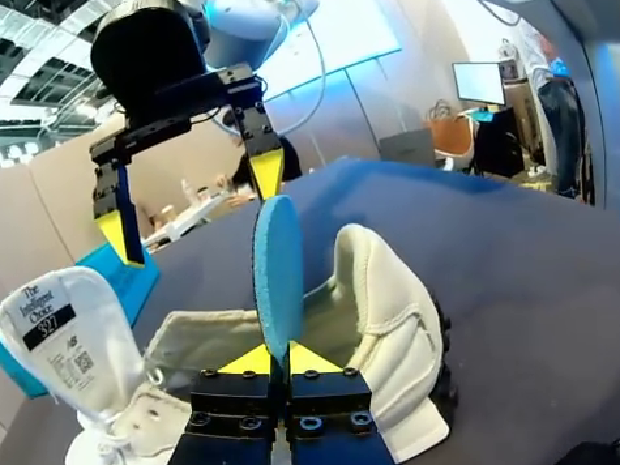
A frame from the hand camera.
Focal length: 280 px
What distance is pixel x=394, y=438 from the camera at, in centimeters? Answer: 11.2 centimeters
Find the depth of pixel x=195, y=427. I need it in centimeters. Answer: 5.6 centimeters
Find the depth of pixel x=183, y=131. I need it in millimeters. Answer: 175 millimeters
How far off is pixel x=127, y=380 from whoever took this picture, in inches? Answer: 4.3 inches
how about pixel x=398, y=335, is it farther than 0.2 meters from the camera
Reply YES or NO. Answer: NO
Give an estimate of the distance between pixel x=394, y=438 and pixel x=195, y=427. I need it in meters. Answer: 0.111 meters
